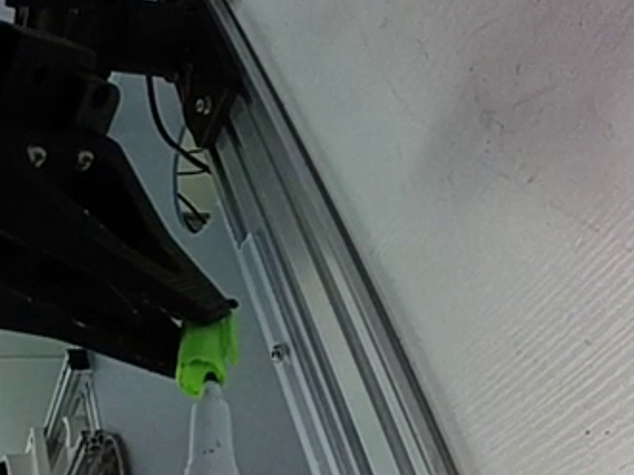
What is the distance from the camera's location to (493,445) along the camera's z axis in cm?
26.9

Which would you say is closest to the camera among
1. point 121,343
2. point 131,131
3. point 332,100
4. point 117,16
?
point 121,343

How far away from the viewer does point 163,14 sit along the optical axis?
19.21 inches

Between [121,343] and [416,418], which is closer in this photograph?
[121,343]

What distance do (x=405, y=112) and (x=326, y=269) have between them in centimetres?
9.9

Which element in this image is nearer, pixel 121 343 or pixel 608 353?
pixel 121 343

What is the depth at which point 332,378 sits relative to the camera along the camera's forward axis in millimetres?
356

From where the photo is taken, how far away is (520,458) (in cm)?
25.7

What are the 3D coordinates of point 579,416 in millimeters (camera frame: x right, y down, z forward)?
(102, 67, 234)

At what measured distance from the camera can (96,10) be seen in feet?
1.435

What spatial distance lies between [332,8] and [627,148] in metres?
0.219

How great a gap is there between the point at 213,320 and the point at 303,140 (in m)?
0.265

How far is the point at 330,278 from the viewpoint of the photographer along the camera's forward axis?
0.367 metres

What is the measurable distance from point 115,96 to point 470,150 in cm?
15.9

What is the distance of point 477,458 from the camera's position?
0.909 feet

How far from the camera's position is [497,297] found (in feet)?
0.901

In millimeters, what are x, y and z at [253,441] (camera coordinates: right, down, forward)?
(-40, 137, 429)

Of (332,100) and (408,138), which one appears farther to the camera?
(332,100)

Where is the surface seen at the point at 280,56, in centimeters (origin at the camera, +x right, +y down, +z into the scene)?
(-2.3, -12.3, 43.7)

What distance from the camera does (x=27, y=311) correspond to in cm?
15.3

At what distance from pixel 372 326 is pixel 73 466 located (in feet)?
2.020

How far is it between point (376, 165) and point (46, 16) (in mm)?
265

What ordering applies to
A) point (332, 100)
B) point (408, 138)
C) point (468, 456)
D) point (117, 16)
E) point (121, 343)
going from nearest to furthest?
point (121, 343) < point (468, 456) < point (408, 138) < point (332, 100) < point (117, 16)
